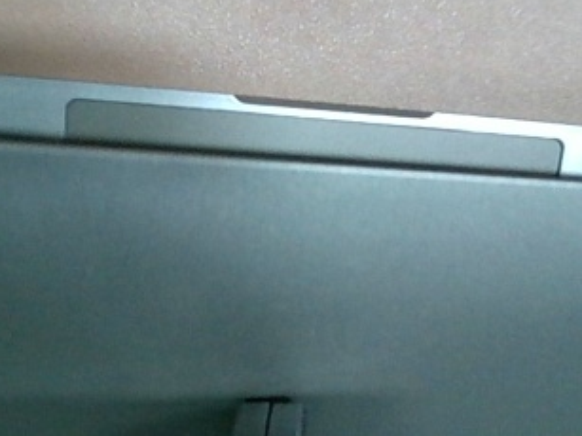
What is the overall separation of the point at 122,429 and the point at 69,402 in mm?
13

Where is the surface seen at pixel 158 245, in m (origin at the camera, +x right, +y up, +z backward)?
(-0.027, -0.005, -0.151)

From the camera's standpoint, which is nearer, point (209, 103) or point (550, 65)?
point (209, 103)

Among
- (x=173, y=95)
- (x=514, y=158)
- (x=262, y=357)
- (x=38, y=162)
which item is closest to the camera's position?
(x=38, y=162)

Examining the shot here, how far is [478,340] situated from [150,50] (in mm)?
107

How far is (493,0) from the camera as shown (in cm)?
19.9

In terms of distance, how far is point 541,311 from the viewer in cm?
16.8

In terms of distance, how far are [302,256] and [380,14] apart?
0.076 m

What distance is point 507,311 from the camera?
16.7 cm

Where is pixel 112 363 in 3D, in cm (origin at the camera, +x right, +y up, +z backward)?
(-3.8, -3.1, -15.9)

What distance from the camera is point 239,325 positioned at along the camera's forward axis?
0.160 metres

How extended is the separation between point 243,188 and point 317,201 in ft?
0.051

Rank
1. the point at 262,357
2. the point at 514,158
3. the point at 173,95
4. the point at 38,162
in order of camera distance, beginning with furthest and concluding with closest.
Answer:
1. the point at 514,158
2. the point at 173,95
3. the point at 262,357
4. the point at 38,162

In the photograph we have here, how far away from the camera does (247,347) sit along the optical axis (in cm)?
16.2

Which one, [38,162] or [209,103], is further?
[209,103]

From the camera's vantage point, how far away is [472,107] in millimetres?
204

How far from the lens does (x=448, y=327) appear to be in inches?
6.56

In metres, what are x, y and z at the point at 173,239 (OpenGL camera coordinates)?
(-0.024, -0.004, -0.151)

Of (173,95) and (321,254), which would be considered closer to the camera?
(321,254)

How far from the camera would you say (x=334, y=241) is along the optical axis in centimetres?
15.6

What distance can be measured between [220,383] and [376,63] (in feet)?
0.305

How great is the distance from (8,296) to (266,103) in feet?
0.255

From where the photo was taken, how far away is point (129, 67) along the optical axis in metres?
0.186
